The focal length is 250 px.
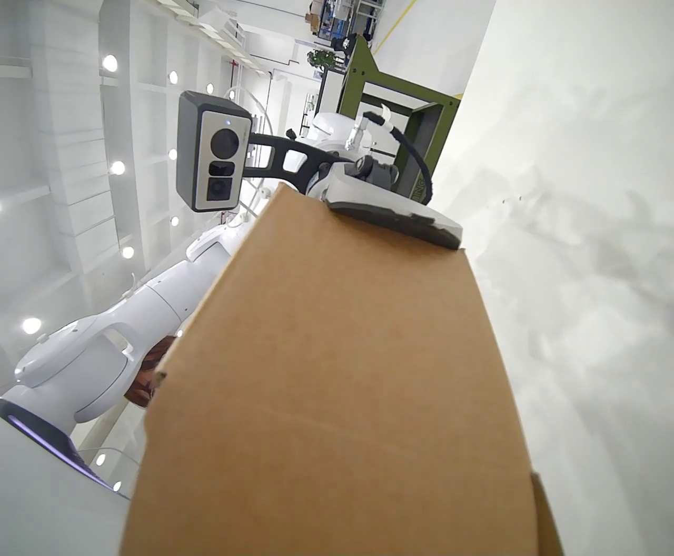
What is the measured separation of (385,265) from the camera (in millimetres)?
85

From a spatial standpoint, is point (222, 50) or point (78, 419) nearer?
point (78, 419)

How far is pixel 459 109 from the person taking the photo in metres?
0.40

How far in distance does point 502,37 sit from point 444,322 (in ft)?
1.49

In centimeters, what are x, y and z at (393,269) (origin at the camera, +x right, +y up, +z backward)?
(2.3, -0.1, -8.4)

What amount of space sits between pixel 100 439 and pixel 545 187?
5746 millimetres

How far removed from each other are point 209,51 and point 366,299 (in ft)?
22.84

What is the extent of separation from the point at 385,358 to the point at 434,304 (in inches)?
1.08

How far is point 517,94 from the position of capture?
0.27 metres

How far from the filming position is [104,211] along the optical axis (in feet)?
12.68

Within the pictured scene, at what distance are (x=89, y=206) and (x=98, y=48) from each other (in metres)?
2.20

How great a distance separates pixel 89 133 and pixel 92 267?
1993 millimetres

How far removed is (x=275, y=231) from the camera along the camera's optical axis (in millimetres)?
82

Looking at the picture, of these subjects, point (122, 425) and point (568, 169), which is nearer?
point (568, 169)

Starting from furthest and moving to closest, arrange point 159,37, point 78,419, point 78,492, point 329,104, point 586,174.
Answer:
point 159,37, point 329,104, point 78,419, point 78,492, point 586,174

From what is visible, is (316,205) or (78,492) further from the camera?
(78,492)

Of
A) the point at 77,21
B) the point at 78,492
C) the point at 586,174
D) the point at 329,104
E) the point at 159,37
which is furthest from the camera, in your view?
the point at 159,37

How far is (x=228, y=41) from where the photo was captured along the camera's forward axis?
4.46 m

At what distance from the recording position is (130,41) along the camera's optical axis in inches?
131.94

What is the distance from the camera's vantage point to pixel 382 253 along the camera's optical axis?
0.09 meters

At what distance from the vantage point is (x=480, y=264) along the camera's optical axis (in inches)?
11.92

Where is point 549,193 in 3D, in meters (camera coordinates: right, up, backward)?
(0.214, 0.070, -0.221)

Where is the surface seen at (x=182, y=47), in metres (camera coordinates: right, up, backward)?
(-2.545, 4.007, -4.314)
